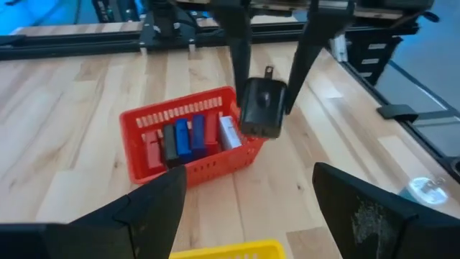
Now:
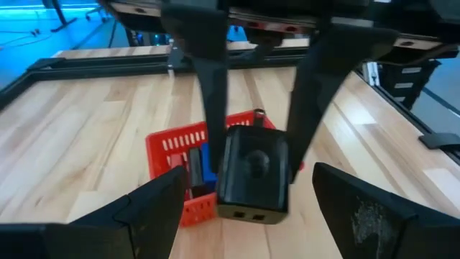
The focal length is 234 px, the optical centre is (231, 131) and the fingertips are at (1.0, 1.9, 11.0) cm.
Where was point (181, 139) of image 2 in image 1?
[155, 116]
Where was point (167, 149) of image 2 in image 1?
[142, 126]
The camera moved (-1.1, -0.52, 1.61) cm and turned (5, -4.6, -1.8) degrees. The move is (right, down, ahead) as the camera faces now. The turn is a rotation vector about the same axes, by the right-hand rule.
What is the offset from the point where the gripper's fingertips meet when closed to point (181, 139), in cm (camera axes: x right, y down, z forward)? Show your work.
Same point in image 1: (155, 116)
Lens distortion: small
Without the rotation = (155, 116) rotated by (-5, 4.6, 1.8) degrees = (176, 135)
Disparity in x = 176 − 181 = -5 px, too small to triangulate
Estimated depth ≈ 29.4 cm
Right of the camera = (x − centre x) × depth ÷ focal length = (181 − 231) × 29.4 ÷ 234 = -6.3 cm
Down from the camera = (y − centre y) × depth ÷ focal length = (139 − 131) × 29.4 ÷ 234 = 1.0 cm
Offset = (right, down, depth) − fingertips = (-6.3, 1.0, 29.4) − (1.0, 1.9, 11.0) = (-7.3, -0.9, 18.4) cm
Between the fingers? no
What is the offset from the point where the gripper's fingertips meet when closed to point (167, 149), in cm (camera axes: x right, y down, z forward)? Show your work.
Same point in image 1: (142, 126)
Lens distortion: small
Without the rotation = (142, 126) rotated by (-5, 4.6, 1.8) degrees = (163, 144)
Disparity in y = 144 − 149 = -5 px, too small to triangulate
Estimated depth ≈ 29.1 cm
Right of the camera = (x − centre x) × depth ÷ focal length = (167 − 231) × 29.1 ÷ 234 = -8.0 cm
Down from the camera = (y − centre y) × depth ÷ focal length = (149 − 131) × 29.1 ÷ 234 = 2.2 cm
Offset = (right, down, depth) − fingertips = (-8.0, 2.2, 29.1) − (1.0, 1.9, 11.0) = (-9.0, 0.3, 18.1) cm
Between the fingers? no
